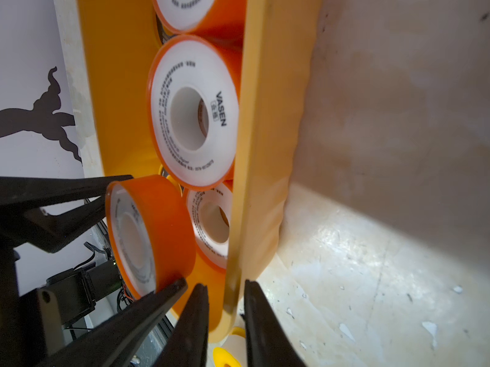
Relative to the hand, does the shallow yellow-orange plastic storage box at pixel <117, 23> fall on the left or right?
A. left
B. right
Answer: A. left
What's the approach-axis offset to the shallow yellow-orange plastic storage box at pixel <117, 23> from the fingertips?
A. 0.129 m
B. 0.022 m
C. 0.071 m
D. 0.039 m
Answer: A. 0.129 m
